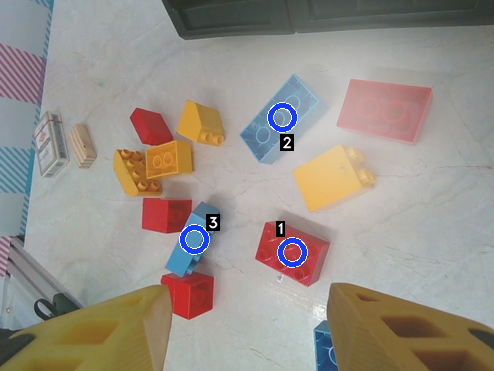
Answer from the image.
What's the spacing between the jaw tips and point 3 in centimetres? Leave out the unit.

17.9

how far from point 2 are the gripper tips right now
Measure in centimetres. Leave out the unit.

17.1

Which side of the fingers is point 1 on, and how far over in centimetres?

3.4 to the right

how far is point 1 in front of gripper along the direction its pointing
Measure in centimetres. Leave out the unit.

11.1

